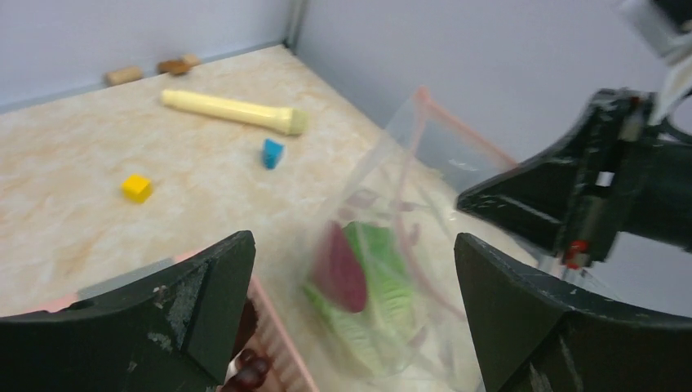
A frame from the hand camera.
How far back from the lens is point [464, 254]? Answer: about 13.5 cm
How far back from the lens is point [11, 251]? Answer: about 38.0 cm
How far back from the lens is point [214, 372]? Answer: about 10.9 cm
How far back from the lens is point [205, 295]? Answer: about 10.2 cm
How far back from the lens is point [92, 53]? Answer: about 53.8 cm
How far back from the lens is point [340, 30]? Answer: about 75.2 cm
